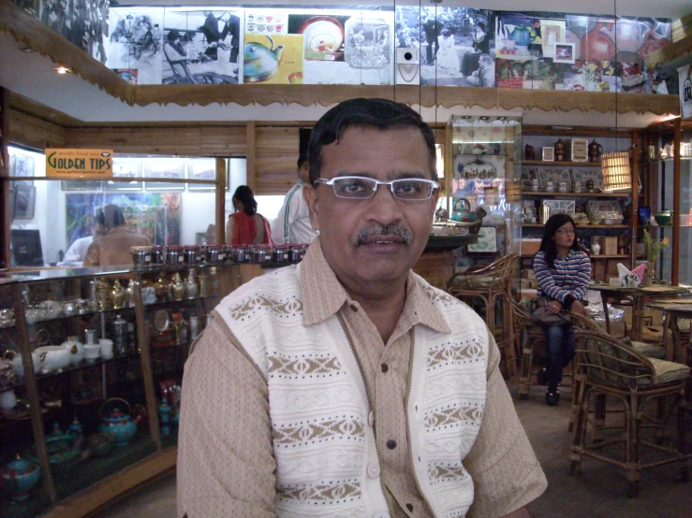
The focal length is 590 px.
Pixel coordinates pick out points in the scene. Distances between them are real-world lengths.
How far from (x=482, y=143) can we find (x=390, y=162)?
7.15 meters

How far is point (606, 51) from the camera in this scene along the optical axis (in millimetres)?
7969

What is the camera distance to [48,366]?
2.78m

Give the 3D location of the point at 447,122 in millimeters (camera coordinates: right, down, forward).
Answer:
(1404, -1905, 8219)

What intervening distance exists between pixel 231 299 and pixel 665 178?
29.0 feet

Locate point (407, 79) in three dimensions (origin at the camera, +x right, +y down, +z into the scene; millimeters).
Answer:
(795, -2317, 7609)

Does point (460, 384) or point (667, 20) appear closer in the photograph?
point (460, 384)

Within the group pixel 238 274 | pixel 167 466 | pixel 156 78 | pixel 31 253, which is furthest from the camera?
pixel 156 78

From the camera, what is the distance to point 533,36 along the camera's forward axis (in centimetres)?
791

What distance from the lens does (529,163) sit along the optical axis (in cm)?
845

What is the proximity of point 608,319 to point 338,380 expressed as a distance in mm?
5371

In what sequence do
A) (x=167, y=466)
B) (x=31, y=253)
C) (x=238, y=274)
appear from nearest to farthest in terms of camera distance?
(x=167, y=466)
(x=238, y=274)
(x=31, y=253)

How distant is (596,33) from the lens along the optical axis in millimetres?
8047

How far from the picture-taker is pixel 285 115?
805 cm

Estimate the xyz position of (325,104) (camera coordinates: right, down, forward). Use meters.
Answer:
(-0.25, -1.90, 7.27)

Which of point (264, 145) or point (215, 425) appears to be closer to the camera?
point (215, 425)

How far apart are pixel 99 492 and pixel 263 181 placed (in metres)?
6.00

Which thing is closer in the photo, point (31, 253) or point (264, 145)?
point (31, 253)

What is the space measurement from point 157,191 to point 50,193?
942 mm

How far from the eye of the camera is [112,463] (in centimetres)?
302

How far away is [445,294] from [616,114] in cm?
693

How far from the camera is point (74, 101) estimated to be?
23.9 feet

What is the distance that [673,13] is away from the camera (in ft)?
26.1
